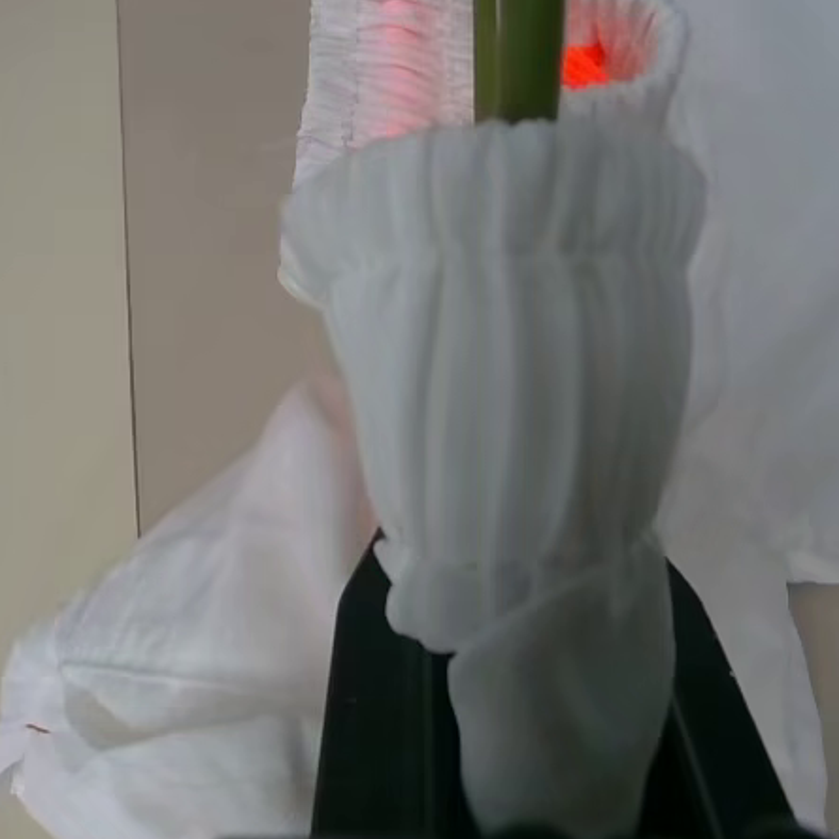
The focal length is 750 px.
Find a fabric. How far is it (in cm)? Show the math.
Location: (489, 268)
Endpoints: (459, 720), (498, 123)
Size in pixels = √((498 - 459)² + (720 - 123)²) = 598 px
True size ≈ 4.7 cm
Depth = focal length × true size / size in pixels = 750 × 4.7 / 598 = 5.9 cm
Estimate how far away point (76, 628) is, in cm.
17.3
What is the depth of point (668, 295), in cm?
6.6
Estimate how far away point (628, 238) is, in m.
0.062
